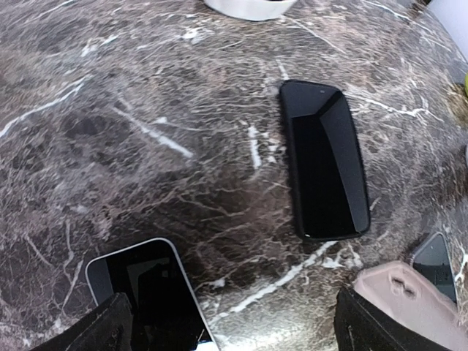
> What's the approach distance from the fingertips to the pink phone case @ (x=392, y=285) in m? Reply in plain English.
The pink phone case lies ahead of the gripper tips, along the gripper axis, by 0.07m.
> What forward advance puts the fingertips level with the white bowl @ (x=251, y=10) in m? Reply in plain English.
Only counting the approach direction, the white bowl is forward of the fingertip plane by 0.23m.
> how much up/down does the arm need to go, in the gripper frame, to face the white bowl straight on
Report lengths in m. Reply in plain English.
In the gripper frame, the vertical correction needed to align with the white bowl is 0.16m up.
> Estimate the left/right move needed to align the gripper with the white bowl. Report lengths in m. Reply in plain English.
Taken left-right from the claw, the white bowl is located 0.02m right.
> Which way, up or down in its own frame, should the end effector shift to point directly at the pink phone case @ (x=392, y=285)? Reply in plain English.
In the gripper's frame, pointing straight at the pink phone case @ (x=392, y=285) requires the gripper to move down.
